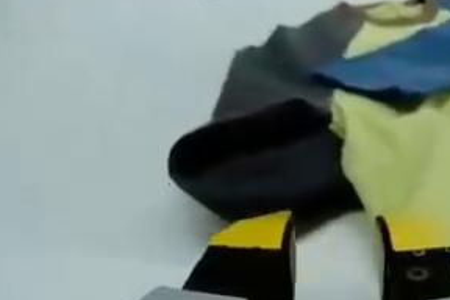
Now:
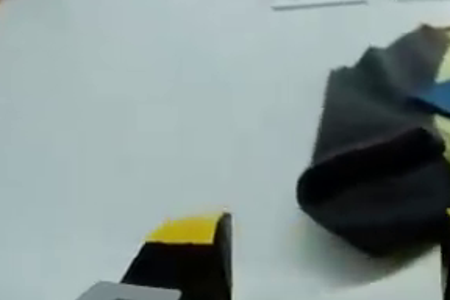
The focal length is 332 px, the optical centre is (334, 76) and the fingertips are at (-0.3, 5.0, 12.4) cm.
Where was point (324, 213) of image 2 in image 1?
[199, 185]
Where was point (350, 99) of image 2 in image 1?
[252, 77]
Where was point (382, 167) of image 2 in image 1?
[261, 138]
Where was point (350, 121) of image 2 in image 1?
[246, 96]
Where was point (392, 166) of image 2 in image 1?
[272, 138]
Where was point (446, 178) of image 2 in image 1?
[330, 151]
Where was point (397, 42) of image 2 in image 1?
[311, 21]
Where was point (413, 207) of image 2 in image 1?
[296, 180]
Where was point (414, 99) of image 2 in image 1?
[317, 74]
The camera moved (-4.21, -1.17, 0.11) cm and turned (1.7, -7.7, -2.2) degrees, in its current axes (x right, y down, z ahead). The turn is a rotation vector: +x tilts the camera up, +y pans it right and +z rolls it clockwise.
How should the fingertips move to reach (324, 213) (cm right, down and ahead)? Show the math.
In image 1: (199, 185)
Lens distortion: too large to triangulate
Depth ≈ 14.9 cm
Right of the camera ≈ -0.5 cm
Down from the camera ≈ 6.5 cm
Offset = (right, down, depth) - fingertips = (-0.5, 6.5, 14.9) - (-0.3, 5.0, 12.4) = (-0.2, 1.5, 2.5) cm
Is that point where the fingertips would close? no
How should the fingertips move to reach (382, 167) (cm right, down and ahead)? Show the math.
In image 1: (261, 138)
Lens distortion: small
With the camera's turn undone = (261, 138) rotated by (-1.7, 7.7, 2.2) degrees = (304, 145)
Parallax in x = 304 - 382 = -78 px
Pixels from centre = 304 - 334 = -30 px
Depth = (focal length · move right - pixels from centre · move ahead) / parallax = (332 · (-4.21) - (-30) · 0.11) / (-78) = (-1397.72 - (-3.3)) / (-78) = -1394.42 / (-78) = 17.9 cm
Right of the camera ≈ 2.6 cm
Down from the camera ≈ 5.1 cm
Offset = (right, down, depth) - fingertips = (2.6, 5.1, 17.9) - (-0.3, 5.0, 12.4) = (2.9, 0.1, 5.5) cm
Is that point where the fingertips would close? no
